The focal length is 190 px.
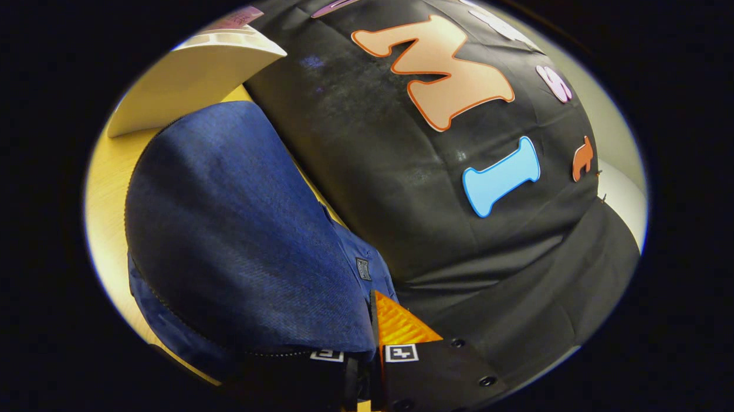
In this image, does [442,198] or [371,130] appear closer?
[371,130]

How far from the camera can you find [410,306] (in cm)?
64.7

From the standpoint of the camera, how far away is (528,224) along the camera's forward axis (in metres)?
0.48

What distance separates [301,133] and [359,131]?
140mm

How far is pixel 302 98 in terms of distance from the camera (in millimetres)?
365

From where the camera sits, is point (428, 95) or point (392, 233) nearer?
point (428, 95)

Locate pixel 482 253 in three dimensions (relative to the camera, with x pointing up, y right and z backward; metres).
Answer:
(-0.178, 0.389, -0.531)

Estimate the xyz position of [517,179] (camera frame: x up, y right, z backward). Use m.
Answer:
(0.096, 0.450, -0.427)

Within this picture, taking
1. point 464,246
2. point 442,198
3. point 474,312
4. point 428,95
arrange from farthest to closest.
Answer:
point 474,312 → point 464,246 → point 442,198 → point 428,95

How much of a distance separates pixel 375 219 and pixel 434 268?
0.28m

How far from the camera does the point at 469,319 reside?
587 millimetres

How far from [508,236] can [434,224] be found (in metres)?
0.30

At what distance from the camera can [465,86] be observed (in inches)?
12.51

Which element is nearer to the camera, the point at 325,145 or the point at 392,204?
the point at 325,145

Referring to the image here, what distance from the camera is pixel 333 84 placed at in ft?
1.14

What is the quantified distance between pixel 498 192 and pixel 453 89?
1.115 feet

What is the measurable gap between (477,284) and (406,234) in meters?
0.43

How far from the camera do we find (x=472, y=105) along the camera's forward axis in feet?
1.14

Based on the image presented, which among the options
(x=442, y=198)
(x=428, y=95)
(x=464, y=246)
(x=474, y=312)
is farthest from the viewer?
(x=474, y=312)

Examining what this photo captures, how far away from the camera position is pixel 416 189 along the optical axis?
45.1 cm

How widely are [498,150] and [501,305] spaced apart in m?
0.69

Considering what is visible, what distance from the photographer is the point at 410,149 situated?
41.3cm

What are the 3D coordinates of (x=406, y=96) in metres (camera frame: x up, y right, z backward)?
(0.285, 0.090, -0.356)
